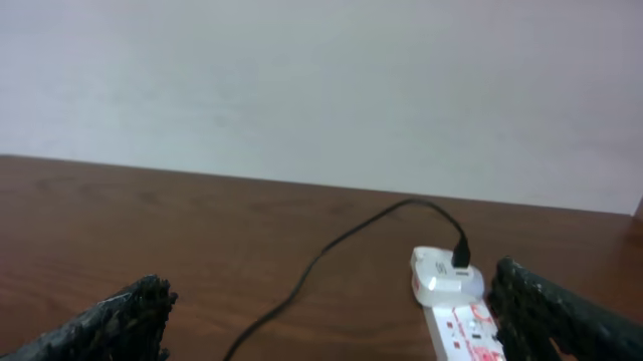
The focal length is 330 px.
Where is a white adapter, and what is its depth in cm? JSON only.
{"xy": [447, 286], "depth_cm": 32.9}
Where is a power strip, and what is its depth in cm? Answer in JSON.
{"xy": [463, 327], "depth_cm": 32.0}
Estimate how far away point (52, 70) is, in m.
0.59
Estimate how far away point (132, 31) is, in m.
0.55
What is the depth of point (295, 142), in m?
0.61
